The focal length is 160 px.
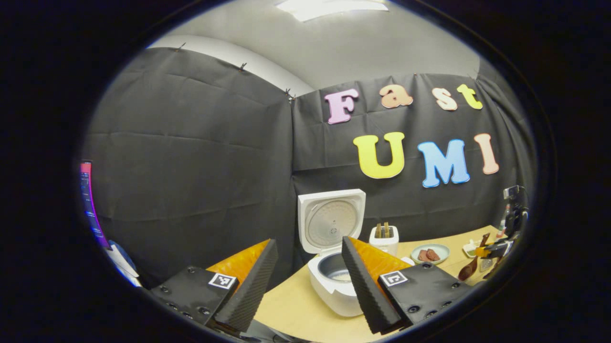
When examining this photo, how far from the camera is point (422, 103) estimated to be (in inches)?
30.01

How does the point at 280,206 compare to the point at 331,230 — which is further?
the point at 280,206

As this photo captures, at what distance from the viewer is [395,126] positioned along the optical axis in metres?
0.89

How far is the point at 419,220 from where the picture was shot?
28.72 inches

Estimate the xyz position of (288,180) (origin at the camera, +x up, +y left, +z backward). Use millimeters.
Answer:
(-72, 145, -1245)

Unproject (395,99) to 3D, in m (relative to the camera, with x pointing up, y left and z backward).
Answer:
(0.640, -0.685, -0.893)

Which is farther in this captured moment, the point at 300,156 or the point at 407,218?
the point at 300,156

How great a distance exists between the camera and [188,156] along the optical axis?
0.62 m

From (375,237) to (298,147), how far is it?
1.01 meters

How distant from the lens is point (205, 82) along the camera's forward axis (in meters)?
0.66

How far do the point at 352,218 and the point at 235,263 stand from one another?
20.48 inches

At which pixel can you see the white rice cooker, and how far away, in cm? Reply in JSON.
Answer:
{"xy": [333, 286], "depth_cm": 30.9}

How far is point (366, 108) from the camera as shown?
102.8cm

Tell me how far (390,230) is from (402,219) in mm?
298

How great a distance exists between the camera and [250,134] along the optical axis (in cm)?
100.0

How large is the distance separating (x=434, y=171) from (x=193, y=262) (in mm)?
1533

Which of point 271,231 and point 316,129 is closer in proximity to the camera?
point 271,231

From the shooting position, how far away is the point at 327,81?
270.4cm
